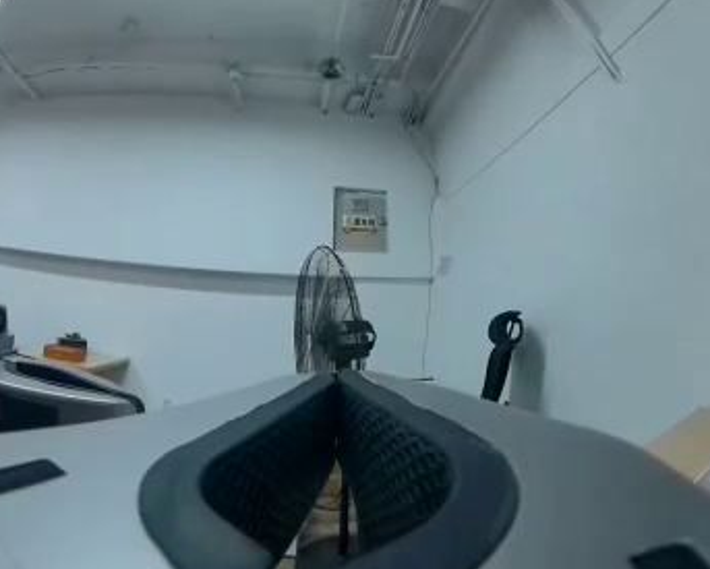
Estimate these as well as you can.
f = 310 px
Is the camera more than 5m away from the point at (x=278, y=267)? no
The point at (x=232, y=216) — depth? 2.24m
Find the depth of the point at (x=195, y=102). 2.24m
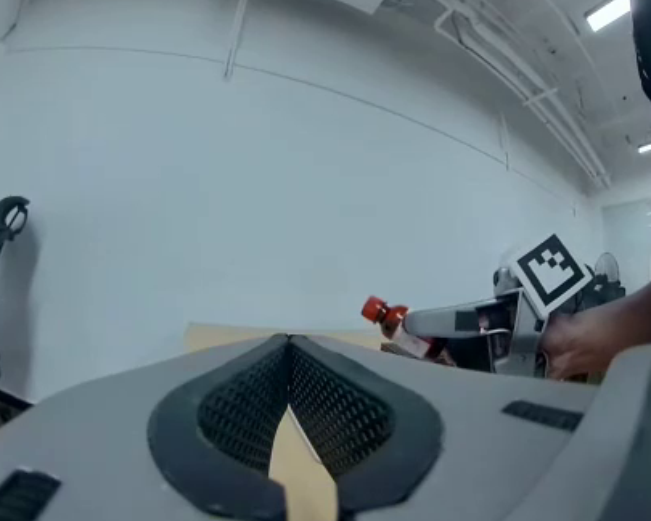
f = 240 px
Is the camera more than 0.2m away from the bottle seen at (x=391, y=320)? yes
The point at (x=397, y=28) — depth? 1.51m
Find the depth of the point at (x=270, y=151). 1.12m
